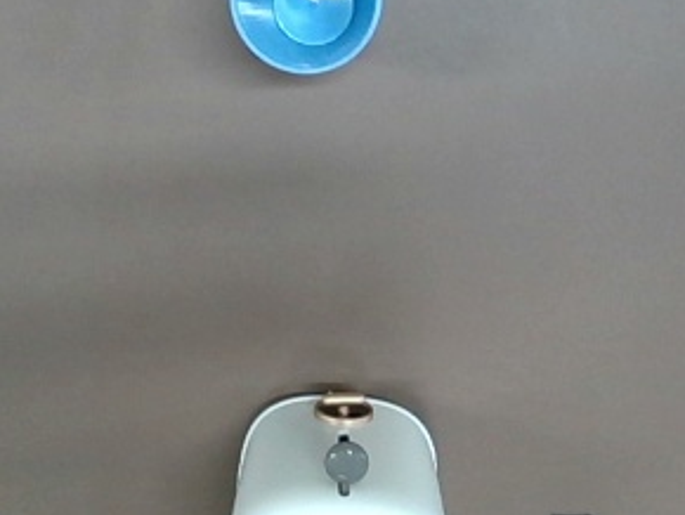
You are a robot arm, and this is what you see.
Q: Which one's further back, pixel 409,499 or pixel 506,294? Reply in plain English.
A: That would be pixel 506,294.
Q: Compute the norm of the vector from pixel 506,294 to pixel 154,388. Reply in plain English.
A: Roughly 25.7 cm.
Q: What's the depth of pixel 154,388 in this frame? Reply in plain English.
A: Estimated at 65.8 cm.
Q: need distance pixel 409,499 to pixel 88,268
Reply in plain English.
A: Roughly 27.0 cm in a straight line.
